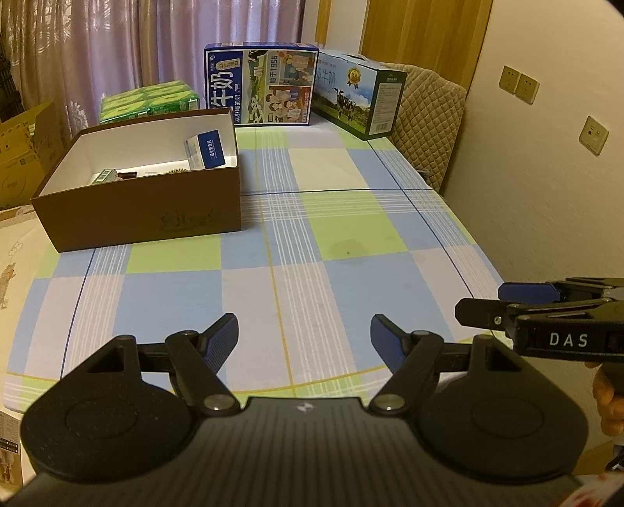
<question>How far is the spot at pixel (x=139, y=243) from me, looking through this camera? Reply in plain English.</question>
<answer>The camera's distance to the spot at pixel (x=139, y=243) comes out to 0.414m.</answer>
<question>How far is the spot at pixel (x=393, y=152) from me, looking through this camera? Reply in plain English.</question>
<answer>The camera's distance to the spot at pixel (x=393, y=152) comes out to 0.721m.</answer>
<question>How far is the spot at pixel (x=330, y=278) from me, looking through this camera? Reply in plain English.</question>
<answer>The camera's distance to the spot at pixel (x=330, y=278) comes out to 0.408m.</answer>
